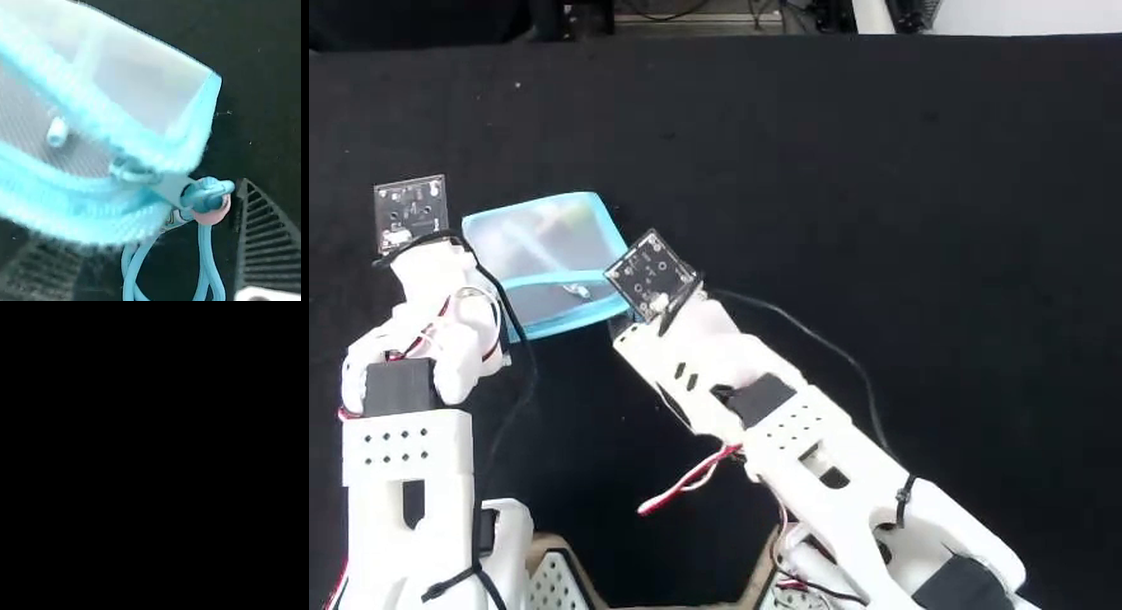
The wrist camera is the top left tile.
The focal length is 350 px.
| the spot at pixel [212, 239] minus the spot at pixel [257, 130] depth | -0.05 metres |
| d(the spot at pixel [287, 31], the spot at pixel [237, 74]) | 0.08 metres |
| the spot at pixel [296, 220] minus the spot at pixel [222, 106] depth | -0.04 metres |
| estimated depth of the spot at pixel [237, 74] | 0.28 metres |
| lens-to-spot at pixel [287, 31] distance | 0.31 metres |
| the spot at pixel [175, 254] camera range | 0.20 metres |
